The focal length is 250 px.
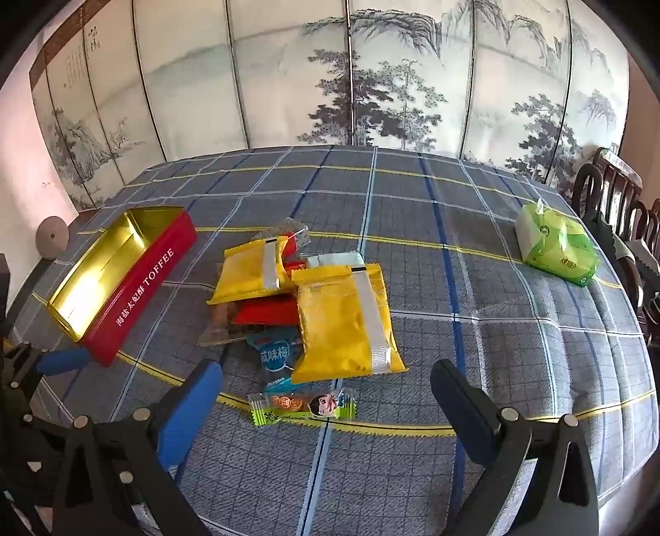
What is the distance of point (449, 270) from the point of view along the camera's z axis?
266 millimetres

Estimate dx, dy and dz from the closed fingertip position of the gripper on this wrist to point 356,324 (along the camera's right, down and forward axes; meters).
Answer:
(0.020, -0.011, 0.035)

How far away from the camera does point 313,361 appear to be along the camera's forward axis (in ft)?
0.484

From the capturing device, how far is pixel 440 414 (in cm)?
16.6

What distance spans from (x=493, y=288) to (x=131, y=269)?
411 mm

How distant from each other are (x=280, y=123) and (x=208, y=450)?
1140 millimetres

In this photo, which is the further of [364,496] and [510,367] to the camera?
[510,367]

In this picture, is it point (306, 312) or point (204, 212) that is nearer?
point (306, 312)

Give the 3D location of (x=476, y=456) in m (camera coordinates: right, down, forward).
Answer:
(0.049, 0.055, 0.057)

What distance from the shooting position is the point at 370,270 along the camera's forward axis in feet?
0.676

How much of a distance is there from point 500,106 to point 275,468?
1.284 meters

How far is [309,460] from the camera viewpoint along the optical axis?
15.1 centimetres

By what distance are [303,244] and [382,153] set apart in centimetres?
36.3

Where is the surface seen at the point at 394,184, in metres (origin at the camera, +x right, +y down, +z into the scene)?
(0.120, -0.175, 0.404)

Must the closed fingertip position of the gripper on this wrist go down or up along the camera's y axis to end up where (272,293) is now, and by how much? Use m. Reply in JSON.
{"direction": "up", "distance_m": 0.030}

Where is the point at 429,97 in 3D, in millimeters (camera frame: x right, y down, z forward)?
(412, -744, 735)

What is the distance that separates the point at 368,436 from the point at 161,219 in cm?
40.5

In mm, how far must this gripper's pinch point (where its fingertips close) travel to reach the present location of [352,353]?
27

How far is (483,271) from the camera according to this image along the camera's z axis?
0.859 feet

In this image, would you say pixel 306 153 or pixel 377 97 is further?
pixel 377 97

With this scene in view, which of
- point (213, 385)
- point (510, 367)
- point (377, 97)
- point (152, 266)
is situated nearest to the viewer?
point (213, 385)

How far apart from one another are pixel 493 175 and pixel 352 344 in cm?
57.3

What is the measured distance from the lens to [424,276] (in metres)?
0.262

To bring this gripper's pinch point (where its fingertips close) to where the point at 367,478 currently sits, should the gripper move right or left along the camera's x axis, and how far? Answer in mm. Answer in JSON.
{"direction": "right", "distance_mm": 29}

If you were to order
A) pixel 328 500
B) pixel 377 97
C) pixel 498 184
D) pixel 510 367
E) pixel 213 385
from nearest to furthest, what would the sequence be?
pixel 213 385 < pixel 328 500 < pixel 510 367 < pixel 498 184 < pixel 377 97

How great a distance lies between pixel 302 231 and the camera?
0.948ft

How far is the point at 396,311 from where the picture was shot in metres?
0.235
